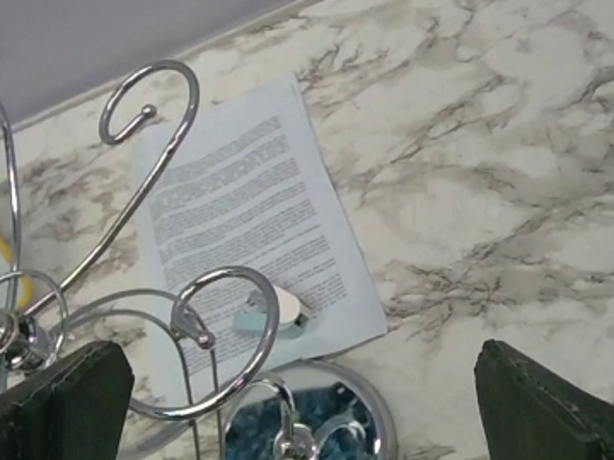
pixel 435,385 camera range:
510 millimetres
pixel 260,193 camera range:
654 millimetres
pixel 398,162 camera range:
613 millimetres
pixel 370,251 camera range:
583 millimetres
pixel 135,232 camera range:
696 millimetres
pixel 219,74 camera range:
755 millimetres
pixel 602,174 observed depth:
534 millimetres
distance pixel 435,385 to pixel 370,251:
133 millimetres
